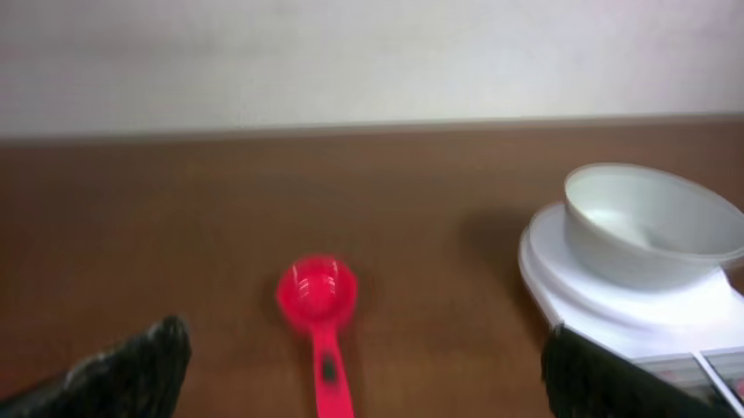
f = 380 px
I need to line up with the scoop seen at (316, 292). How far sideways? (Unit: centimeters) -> 4.7cm to the left
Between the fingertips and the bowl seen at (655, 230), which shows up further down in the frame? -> The fingertips
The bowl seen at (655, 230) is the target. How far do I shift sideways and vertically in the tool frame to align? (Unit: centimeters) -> 24.5cm to the right, 8.6cm down
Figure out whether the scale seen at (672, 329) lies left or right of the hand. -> Right
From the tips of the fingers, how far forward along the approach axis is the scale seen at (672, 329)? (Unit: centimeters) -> 12.7cm
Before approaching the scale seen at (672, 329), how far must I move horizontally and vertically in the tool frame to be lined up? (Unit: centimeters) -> 20.9cm to the right, 11.7cm down
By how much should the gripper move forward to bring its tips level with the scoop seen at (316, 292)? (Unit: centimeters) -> 18.5cm
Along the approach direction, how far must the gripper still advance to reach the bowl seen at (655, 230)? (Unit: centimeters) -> 21.3cm
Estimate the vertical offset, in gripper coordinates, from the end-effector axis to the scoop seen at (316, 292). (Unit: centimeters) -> 13.1cm down
